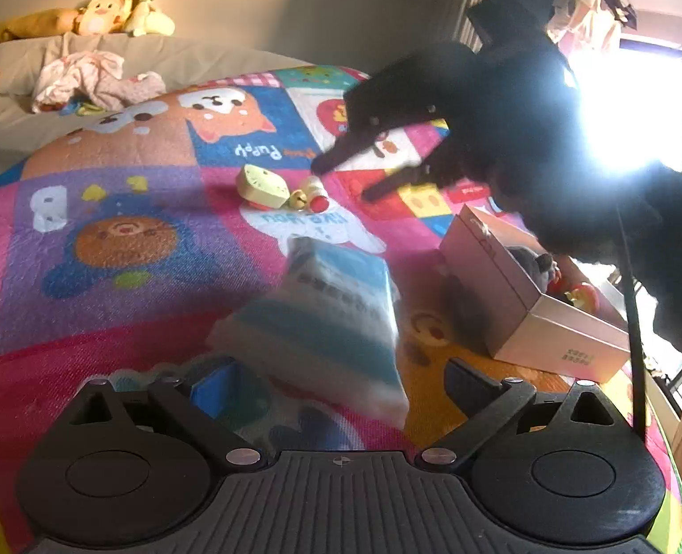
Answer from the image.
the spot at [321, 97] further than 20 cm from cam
yes
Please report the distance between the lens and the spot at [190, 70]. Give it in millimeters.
Depth: 919 mm.
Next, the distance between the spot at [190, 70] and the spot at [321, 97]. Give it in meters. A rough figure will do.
Roughly 0.76 m in a straight line.
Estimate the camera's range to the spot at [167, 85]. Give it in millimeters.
The depth is 906 mm.
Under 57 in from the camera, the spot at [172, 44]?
yes
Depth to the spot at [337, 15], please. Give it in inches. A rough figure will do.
Somewhere near 43 in.
